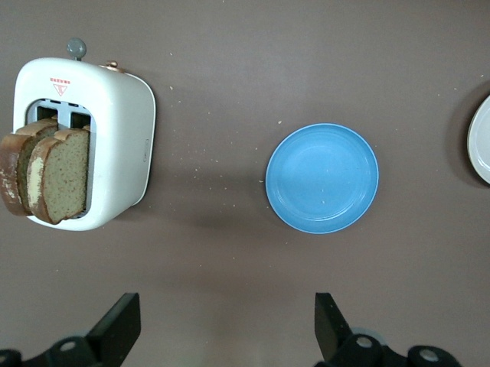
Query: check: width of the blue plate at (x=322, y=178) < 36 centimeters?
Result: yes
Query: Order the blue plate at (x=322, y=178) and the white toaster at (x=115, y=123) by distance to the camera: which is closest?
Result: the white toaster
